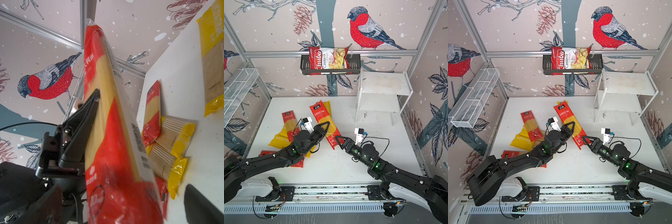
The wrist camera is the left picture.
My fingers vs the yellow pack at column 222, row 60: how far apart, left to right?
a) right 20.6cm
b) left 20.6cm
a)
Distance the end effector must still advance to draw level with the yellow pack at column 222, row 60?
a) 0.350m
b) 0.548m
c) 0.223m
c)
